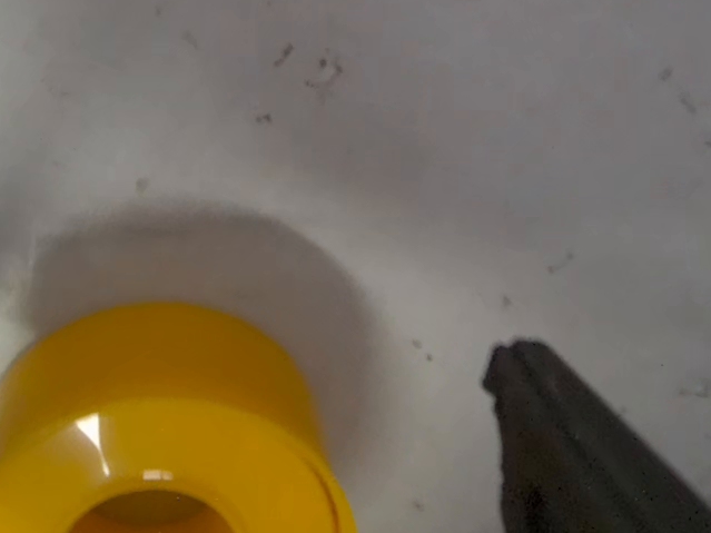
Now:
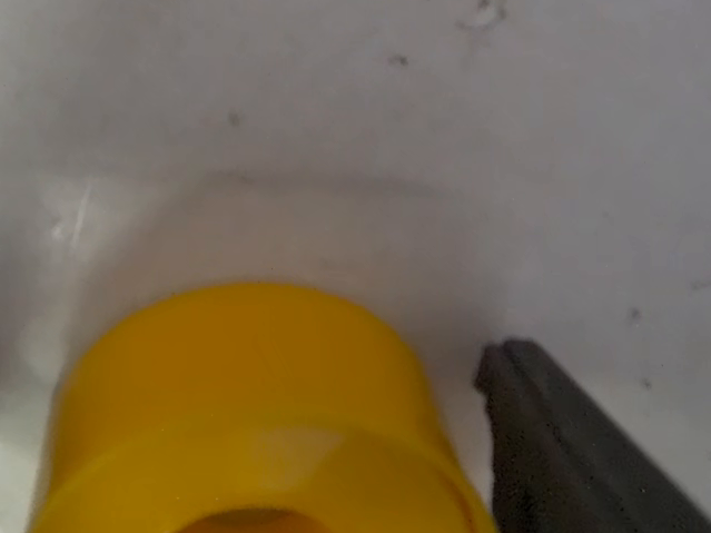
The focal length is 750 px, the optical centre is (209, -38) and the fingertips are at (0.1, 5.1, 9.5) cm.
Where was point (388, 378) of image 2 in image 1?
[267, 375]
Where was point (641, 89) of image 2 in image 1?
[465, 113]
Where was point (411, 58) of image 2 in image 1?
[273, 115]
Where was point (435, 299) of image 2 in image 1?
[332, 309]
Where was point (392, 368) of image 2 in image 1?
[271, 367]
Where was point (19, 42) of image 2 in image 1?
out of view
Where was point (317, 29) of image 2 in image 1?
[193, 103]
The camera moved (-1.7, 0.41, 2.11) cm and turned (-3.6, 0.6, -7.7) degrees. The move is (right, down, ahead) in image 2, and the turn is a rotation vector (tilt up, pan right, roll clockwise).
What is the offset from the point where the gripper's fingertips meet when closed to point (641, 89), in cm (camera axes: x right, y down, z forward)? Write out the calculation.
Same point in image 1: (465, 113)
Lens distortion: small
With the camera's turn undone = (465, 113) rotated by (3.6, -0.6, 7.7) degrees = (434, 96)
Shift in x = 434 - 641 = -207 px
Pixels from centre = 434 - 209 = 225 px
Depth = (focal length * move right - pixels from centre * move ahead) / shift = (750 * (-1.7) - 225 * 2.11) / (-207) = (-1275 - 474.75) / (-207) = -1749.75 / (-207) = 8.5 cm
Right of the camera = (x - centre x) * depth / focal length = (641 - 209) * 8.5 / 750 = 4.9 cm
Down from the camera = (y - centre y) * depth / focal length = (89 - (-38)) * 8.5 / 750 = 1.4 cm
Offset = (right, down, depth) - fingertips = (4.9, 1.4, 8.5) - (0.1, 5.1, 9.5) = (4.8, -3.7, -1.0) cm
Between the fingers? no
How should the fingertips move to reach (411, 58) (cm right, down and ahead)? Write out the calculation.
Same point in image 1: (273, 115)
Lens distortion: small
With the camera's turn undone = (273, 115) rotated by (3.6, -0.6, 7.7) degrees = (247, 73)
Shift in x = 247 - 411 = -164 px
Pixels from centre = 247 - 209 = 38 px
Depth = (focal length * move right - pixels from centre * move ahead) / shift = (750 * (-1.7) - 38 * 2.11) / (-164) = (-1275 - 80.18) / (-164) = -1355.18 / (-164) = 8.3 cm
Right of the camera = (x - centre x) * depth / focal length = (411 - 209) * 8.3 / 750 = 2.2 cm
Down from the camera = (y - centre y) * depth / focal length = (58 - (-38)) * 8.3 / 750 = 1.1 cm
Offset = (right, down, depth) - fingertips = (2.2, 1.1, 8.3) - (0.1, 5.1, 9.5) = (2.1, -4.0, -1.2) cm
Between the fingers? no
